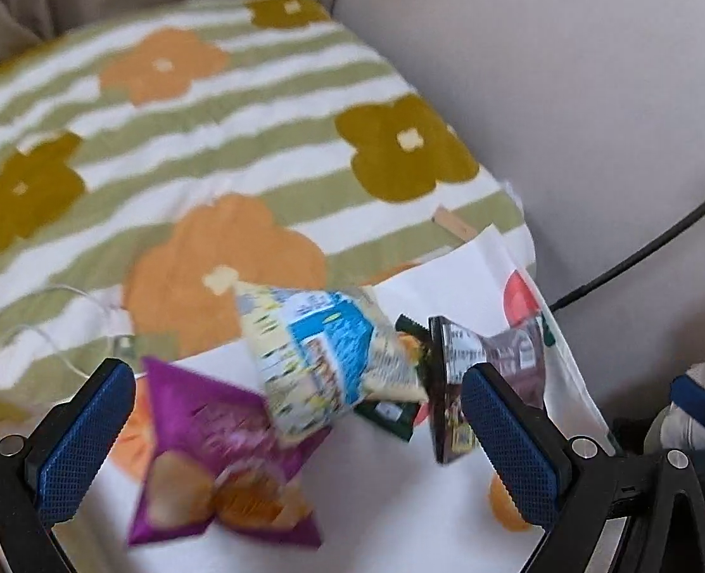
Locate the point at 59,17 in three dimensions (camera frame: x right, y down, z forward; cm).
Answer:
(-79.7, -75.3, 65.8)

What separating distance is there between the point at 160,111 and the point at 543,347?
2.624 feet

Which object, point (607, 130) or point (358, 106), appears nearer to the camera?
point (607, 130)

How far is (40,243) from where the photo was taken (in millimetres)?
496

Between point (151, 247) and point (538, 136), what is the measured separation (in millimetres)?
802

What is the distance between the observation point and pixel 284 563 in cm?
25.7

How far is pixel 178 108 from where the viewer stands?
701mm

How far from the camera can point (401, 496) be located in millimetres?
305

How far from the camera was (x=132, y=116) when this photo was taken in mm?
665

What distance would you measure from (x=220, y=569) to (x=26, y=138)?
2.840 feet

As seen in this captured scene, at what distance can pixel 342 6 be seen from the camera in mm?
1106

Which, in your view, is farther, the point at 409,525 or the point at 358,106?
the point at 358,106

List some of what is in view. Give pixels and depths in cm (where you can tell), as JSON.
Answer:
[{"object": "pale wall", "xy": [584, 56], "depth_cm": 56.1}, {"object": "green striped floral blanket", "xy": [173, 132], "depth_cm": 67.0}, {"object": "purple chip bag", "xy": [211, 462]}, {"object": "small dark green packet", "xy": [388, 411], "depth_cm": 32.2}, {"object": "dark brown packet", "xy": [517, 358], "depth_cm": 34.5}, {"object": "black cable", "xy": [682, 225]}]

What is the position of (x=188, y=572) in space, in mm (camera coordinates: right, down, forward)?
(-121, 237, 232)

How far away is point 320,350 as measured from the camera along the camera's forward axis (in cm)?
26.6

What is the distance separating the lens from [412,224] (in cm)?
68.3

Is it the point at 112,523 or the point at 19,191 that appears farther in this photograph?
the point at 19,191

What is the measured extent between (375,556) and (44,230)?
2.216 ft
